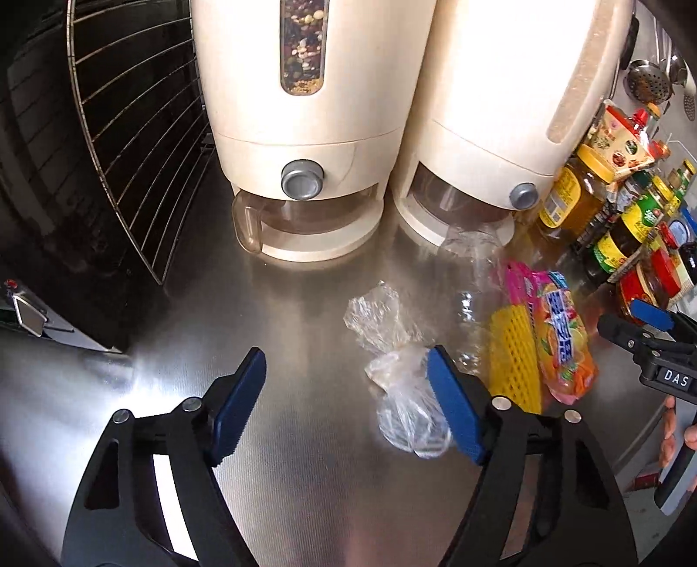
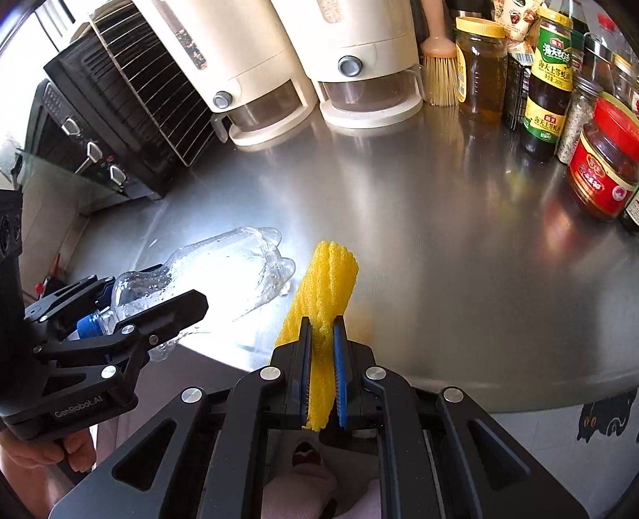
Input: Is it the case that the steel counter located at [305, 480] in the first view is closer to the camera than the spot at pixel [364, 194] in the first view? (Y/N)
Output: Y
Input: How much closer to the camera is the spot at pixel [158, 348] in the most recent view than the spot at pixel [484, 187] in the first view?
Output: 84 mm
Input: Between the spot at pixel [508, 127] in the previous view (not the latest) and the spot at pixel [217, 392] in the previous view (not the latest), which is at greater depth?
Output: the spot at pixel [508, 127] in the previous view (not the latest)
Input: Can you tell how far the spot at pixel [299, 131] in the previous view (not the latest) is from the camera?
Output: approx. 128 mm
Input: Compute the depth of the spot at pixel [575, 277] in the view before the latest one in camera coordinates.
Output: approx. 262 mm
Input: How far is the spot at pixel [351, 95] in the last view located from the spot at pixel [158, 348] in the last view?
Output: approx. 329 mm
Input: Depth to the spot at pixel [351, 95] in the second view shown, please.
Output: approx. 272 mm
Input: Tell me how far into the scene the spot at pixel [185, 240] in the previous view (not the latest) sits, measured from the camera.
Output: approx. 238 mm
